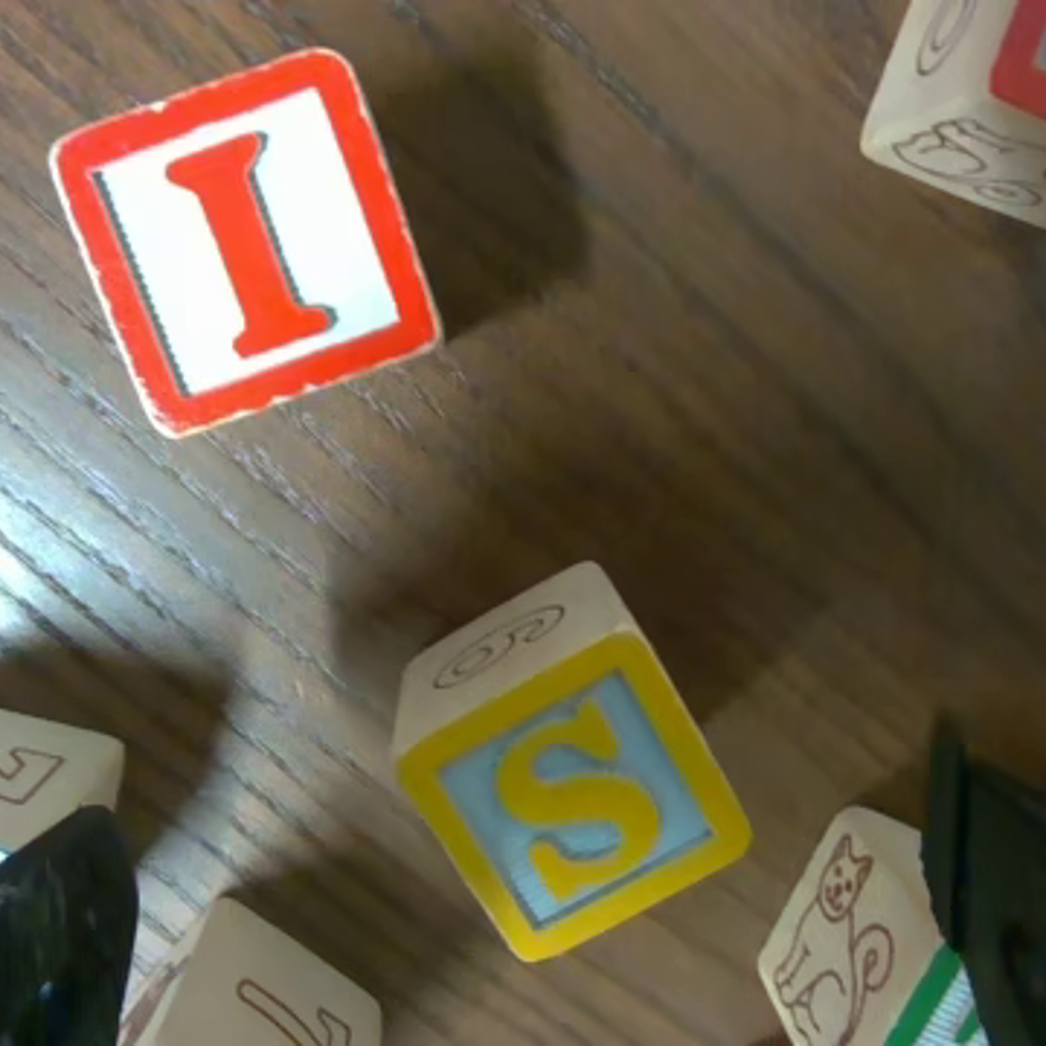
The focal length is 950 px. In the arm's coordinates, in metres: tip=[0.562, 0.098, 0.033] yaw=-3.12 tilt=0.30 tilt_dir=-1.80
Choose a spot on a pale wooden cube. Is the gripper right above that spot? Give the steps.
Pale wooden cube: pixel (242, 989)
Where the gripper would land: (496, 839)
Gap right in the picture ≈ -0.031 m
Gap up in the picture ≈ -0.028 m
Picture right, in the arm's axes = (cos(yaw), sin(yaw)) = (cos(-3.12), sin(-3.12)) = (-1.000, -0.022)
Picture up, in the arm's axes = (-sin(yaw), cos(yaw)) = (0.022, -1.000)
Move = gap right × picture right + gap up × picture up = -0.031 × (-1.000, -0.022) + (-0.028) × (0.022, -1.000) = (0.030, 0.029) m
Target = tip + move = (0.562, 0.098) + (0.030, 0.029) = (0.592, 0.127) m
Length of the move = √(0.030² + 0.029²) = 0.042 m
Lined up (within 0.02 m)? 0.042 ≥ 0.02, so no
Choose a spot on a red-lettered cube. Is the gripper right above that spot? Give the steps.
Red-lettered cube: pixel (230, 201)
Where the gripper would land: (496, 839)
Gap right in the picture ≈ -0.025 m
Gap up in the picture ≈ 0.066 m
Picture right, in the arm's axes = (cos(yaw), sin(yaw)) = (cos(-3.12), sin(-3.12)) = (-1.000, -0.022)
Picture up, in the arm's axes = (-sin(yaw), cos(yaw)) = (0.022, -1.000)
Move = gap right × picture right + gap up × picture up = -0.025 × (-1.000, -0.022) + 0.066 × (0.022, -1.000) = (0.026, -0.065) m
Target = tip + move = (0.562, 0.098) + (0.026, -0.065) = (0.588, 0.033) m
Length of the move = √(0.026² + (-0.065)²) = 0.070 m
Lined up (within 0.02 m)? 0.070 ≥ 0.02, so no
